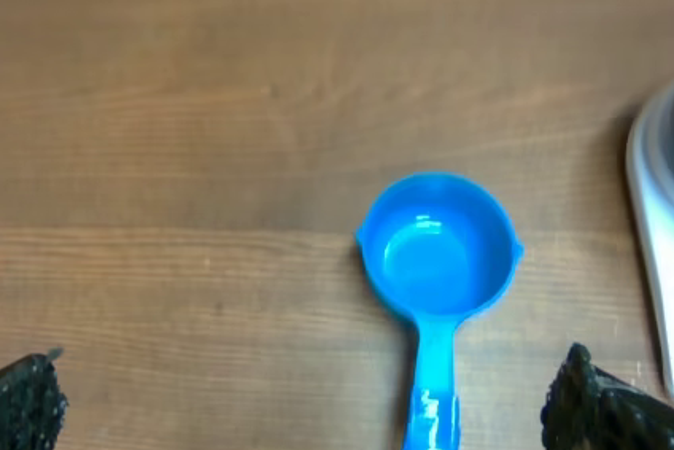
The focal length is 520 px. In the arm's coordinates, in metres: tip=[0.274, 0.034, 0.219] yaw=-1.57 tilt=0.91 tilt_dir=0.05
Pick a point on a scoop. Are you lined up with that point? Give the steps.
Scoop: at (439, 255)
Spot straight below the gripper: (333, 432)
Error right in the image ≈ 0.070 m
Error up in the image ≈ 0.106 m
Image right, in the arm's axes = (cos(yaw), sin(yaw)) = (cos(-1.57), sin(-1.57)) = (0.001, -1.000)
Image up, in the arm's axes = (-sin(yaw), cos(yaw)) = (1.000, 0.001)
Move = error right × image right + error up × image up = 0.070 × (0.001, -1.000) + 0.106 × (1.000, 0.001) = (0.106, -0.070) m
New position = tip + move = (0.274, 0.034) + (0.106, -0.070) = (0.380, -0.036) m
Length of the move = √(0.106² + (-0.070)²) = 0.127 m
Lined up (within 0.02 m)? 0.127 ≥ 0.02, so no
